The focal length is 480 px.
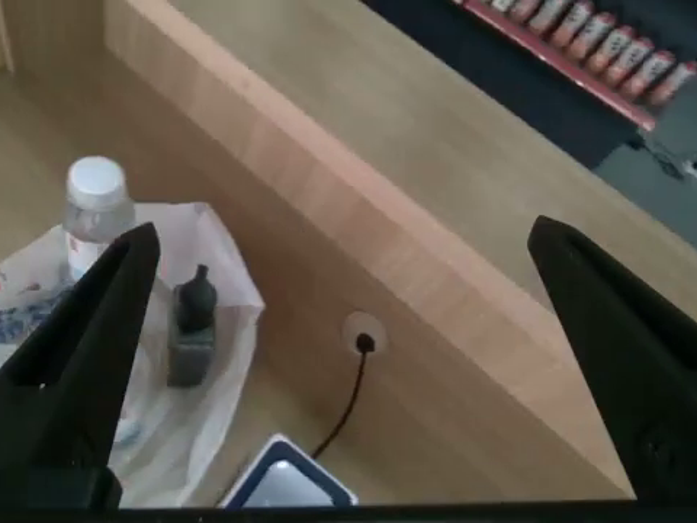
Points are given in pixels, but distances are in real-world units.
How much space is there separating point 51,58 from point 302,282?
44.5cm

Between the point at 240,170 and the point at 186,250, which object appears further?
the point at 240,170

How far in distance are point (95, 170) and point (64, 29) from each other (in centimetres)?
40.8

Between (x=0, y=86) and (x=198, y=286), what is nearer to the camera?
(x=198, y=286)

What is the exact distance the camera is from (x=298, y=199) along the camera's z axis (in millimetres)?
573

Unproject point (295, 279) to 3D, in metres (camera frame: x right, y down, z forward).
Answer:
(-0.063, 0.021, 0.558)

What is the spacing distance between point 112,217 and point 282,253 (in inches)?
9.01

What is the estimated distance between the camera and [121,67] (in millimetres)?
615

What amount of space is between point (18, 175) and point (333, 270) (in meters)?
0.372

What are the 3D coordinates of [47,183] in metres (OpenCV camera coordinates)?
(-0.335, -0.087, 0.495)

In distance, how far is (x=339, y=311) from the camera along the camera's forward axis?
1.824 feet

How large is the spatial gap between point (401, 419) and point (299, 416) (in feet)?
0.370

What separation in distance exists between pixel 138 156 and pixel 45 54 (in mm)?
202

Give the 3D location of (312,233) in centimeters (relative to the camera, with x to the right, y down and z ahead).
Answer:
(-4.5, -3.5, 58.7)

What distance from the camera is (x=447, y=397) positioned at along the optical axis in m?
0.548

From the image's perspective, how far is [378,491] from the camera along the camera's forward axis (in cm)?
46.9

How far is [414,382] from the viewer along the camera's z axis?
54.2cm

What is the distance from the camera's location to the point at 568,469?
1.826 feet

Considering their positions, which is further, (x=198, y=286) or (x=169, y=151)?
(x=169, y=151)

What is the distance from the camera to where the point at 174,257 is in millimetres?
442

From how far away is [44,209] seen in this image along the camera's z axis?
47.9 cm
